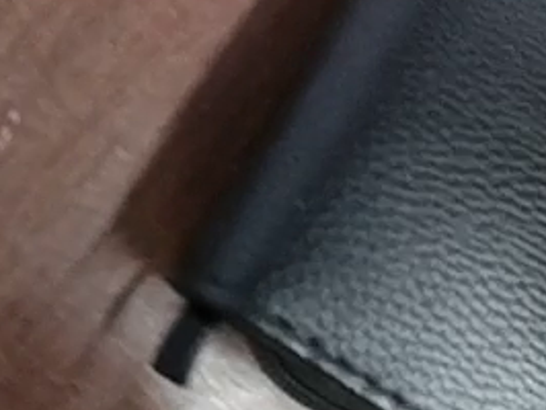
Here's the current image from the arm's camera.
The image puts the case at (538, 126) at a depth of 12.4 cm.
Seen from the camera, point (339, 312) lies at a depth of 10.9 cm.
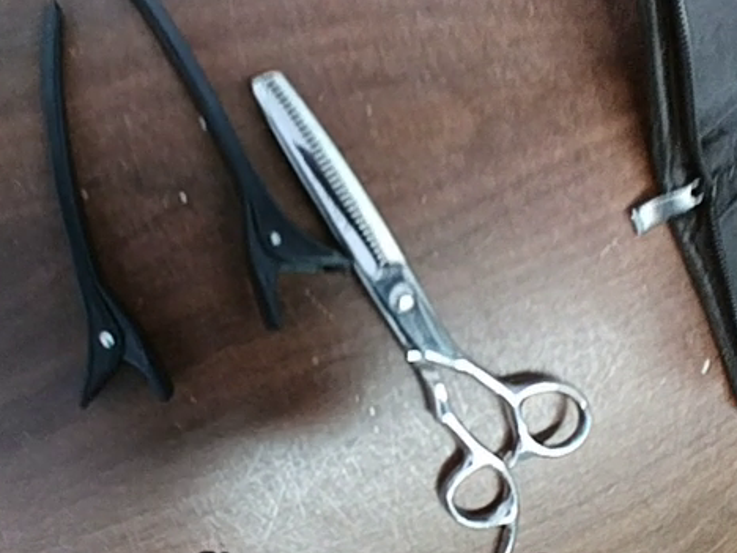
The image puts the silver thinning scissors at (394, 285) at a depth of 14.7 cm.
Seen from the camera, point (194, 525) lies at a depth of 14.0 cm.
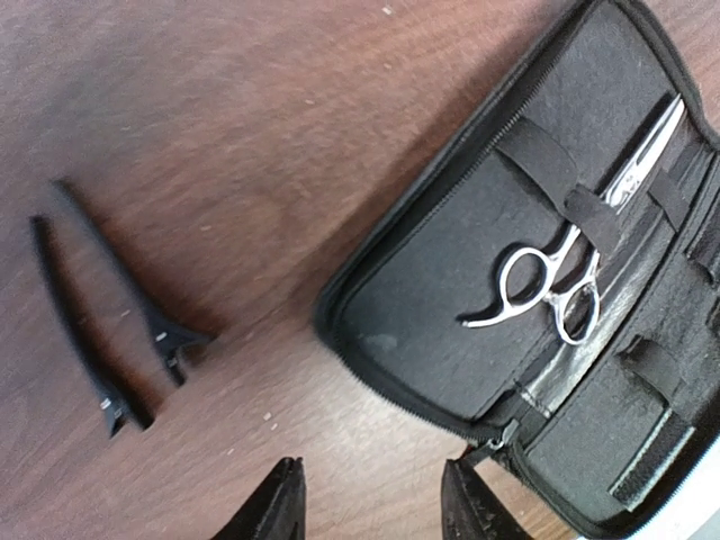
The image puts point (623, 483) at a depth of 14.5 cm.
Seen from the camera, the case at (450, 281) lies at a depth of 14.2 cm.
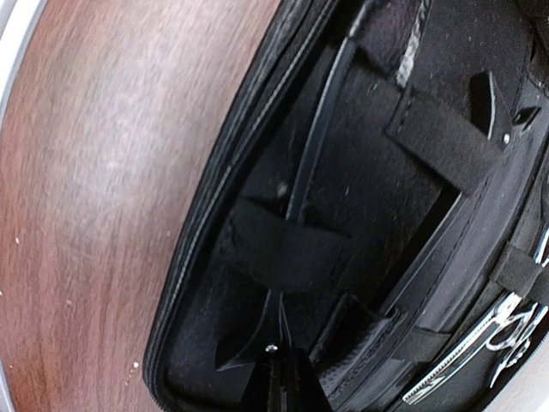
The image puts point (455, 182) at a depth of 7.4 cm.
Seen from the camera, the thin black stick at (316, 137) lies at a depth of 7.6 cm.
